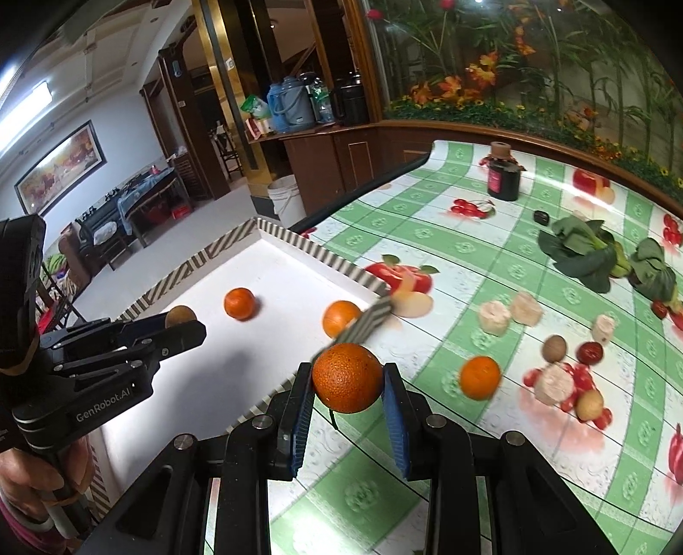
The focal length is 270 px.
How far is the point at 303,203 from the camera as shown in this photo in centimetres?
180.2

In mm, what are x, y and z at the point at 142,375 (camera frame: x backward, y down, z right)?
(-93, 43, -95)

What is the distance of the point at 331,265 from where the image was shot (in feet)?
0.846

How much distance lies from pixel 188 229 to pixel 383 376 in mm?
3243

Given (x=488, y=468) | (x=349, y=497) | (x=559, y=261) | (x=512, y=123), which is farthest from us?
(x=512, y=123)

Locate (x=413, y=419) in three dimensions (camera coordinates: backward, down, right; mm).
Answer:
(-74, 45, 23)

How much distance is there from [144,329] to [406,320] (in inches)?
8.37

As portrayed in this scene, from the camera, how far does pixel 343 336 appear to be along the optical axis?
186 mm

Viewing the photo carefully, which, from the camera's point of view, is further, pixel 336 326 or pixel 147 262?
pixel 147 262

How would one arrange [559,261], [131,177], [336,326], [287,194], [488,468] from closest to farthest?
[488,468]
[336,326]
[559,261]
[287,194]
[131,177]

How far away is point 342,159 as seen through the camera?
135.6cm

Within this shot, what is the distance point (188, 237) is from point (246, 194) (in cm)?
95.6

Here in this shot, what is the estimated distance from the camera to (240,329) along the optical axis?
24.3cm

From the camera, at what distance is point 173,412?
0.595 ft

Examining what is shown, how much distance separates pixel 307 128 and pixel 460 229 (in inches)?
55.33

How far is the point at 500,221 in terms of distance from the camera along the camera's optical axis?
0.314 meters

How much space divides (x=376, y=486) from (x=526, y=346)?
159 mm

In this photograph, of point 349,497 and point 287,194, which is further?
point 287,194

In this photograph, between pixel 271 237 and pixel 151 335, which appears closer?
pixel 151 335

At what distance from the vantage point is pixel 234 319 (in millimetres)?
254

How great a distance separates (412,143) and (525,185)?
3.076 ft

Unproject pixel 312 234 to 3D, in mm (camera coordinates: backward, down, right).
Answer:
(-359, -58, -39)

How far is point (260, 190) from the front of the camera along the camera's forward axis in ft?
7.110
